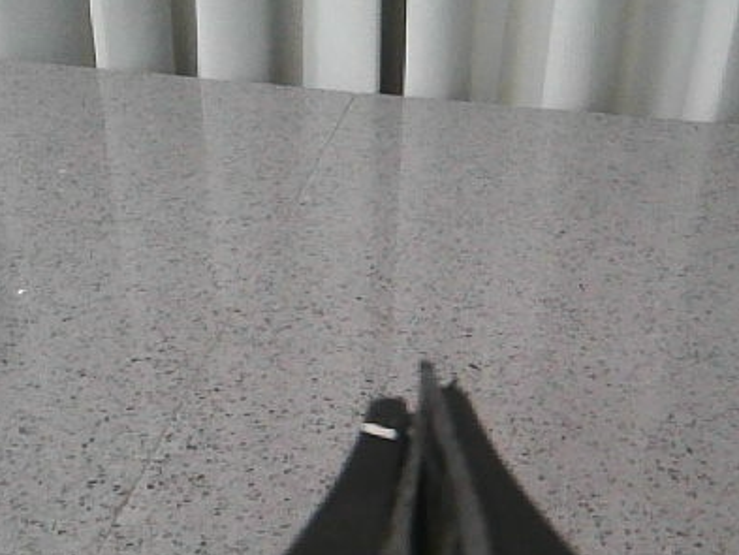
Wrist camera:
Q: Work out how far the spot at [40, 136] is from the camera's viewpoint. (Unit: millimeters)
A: Maybe 650 mm.
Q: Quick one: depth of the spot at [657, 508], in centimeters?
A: Estimated at 35.7 cm.
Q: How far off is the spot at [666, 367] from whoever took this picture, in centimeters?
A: I'd say 43.4 cm.
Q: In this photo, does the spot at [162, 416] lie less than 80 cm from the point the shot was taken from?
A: Yes.
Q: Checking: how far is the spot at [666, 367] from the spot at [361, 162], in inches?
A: I'd say 10.6 in.
